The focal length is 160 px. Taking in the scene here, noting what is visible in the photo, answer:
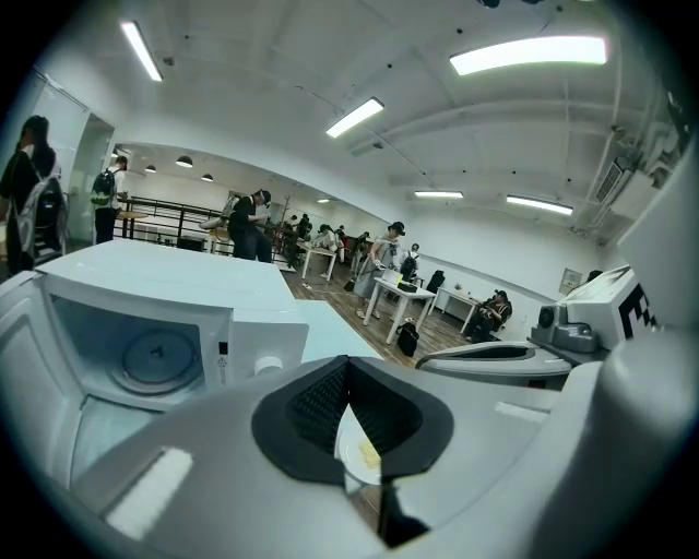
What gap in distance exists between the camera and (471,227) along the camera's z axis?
390.9 cm

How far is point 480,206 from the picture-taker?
11.689ft

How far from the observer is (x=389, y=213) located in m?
4.893

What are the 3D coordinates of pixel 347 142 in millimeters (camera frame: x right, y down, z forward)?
(-17, -3193, 3294)

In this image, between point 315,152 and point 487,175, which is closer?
point 487,175

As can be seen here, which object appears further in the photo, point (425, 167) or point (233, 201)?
point (425, 167)

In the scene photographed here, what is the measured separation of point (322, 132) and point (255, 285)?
4387mm

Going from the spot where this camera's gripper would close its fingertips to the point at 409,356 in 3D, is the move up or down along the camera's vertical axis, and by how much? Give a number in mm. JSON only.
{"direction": "down", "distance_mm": 969}

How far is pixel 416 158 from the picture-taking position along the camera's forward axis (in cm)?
307.5

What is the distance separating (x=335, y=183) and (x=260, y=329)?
4250mm

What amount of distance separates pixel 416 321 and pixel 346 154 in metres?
4.258

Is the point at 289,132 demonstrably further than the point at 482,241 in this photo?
No

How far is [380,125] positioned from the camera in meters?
2.425

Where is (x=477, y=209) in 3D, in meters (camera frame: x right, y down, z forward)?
(3.634, -1.894, 3.754)

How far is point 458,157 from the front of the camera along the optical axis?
2456mm

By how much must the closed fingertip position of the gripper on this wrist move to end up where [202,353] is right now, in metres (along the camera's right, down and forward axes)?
(-0.207, 0.052, 0.059)

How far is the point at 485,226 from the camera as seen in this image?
3618 millimetres

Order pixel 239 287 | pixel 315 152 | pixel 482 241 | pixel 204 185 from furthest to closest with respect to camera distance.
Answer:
pixel 204 185
pixel 482 241
pixel 315 152
pixel 239 287

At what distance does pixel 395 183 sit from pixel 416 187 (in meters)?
0.623

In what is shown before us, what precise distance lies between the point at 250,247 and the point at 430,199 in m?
5.058

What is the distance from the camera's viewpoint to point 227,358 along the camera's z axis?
18.6 centimetres

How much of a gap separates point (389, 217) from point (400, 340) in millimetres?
3975

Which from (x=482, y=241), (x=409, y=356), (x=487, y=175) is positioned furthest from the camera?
(x=482, y=241)

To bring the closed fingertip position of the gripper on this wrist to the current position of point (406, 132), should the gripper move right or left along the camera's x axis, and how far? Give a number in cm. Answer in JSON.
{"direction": "right", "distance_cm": 105.4}

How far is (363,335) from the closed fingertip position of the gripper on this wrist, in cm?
215.3

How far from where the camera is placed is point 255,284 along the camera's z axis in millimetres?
268

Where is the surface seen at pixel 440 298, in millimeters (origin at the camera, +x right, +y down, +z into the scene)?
(2702, 660, 4451)
